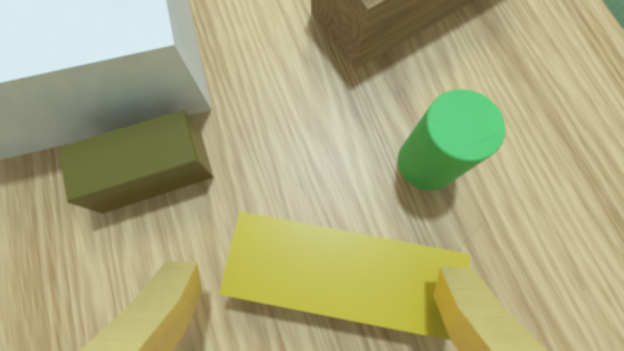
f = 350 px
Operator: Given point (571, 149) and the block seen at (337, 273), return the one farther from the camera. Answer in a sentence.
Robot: Of point (571, 149) and the block seen at (337, 273), the one farther from the camera is point (571, 149).
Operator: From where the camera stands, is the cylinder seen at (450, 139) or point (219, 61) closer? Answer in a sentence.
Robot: Out of the cylinder seen at (450, 139) and point (219, 61), closest to the camera is the cylinder seen at (450, 139).
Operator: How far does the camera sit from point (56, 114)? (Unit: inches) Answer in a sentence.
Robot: The estimated depth of point (56, 114) from the camera is 4.8 inches.
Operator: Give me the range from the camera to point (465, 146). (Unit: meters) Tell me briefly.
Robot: In camera coordinates, point (465, 146) has a depth of 0.104 meters.
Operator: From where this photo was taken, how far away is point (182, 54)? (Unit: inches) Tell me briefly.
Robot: Looking through the camera, point (182, 54) is about 4.5 inches away.
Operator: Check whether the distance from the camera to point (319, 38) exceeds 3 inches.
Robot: yes
